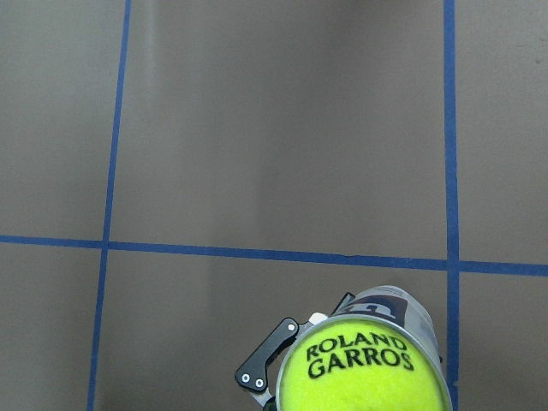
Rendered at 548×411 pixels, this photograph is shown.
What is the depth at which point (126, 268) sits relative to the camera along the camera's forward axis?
1.592 feet

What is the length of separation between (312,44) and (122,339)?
40.8cm

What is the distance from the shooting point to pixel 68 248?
0.52m

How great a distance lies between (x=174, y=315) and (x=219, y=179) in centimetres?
16.5

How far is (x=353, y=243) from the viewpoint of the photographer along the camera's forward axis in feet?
1.29

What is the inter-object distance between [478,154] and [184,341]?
36.2 cm

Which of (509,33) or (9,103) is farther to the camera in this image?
(9,103)

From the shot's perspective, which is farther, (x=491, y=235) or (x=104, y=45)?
(x=104, y=45)

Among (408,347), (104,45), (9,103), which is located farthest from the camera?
(9,103)

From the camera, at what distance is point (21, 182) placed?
1.847 feet

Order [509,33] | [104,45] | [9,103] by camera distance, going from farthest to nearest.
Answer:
1. [9,103]
2. [104,45]
3. [509,33]

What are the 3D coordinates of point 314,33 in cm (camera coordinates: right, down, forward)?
(4.5, -18.7, 43.4)

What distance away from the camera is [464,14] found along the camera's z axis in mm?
383

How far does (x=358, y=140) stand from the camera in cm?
40.5

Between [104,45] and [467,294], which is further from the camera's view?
[104,45]

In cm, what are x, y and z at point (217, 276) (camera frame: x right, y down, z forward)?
(-6.3, 8.2, 44.2)

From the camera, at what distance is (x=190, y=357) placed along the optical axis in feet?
1.45

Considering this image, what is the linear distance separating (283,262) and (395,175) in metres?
0.14

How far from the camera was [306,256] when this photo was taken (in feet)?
1.34

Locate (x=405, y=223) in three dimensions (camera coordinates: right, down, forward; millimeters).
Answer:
(126, 18, 380)

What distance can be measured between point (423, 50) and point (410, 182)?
0.13 m

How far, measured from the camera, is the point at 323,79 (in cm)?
42.5

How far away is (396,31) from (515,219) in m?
0.22
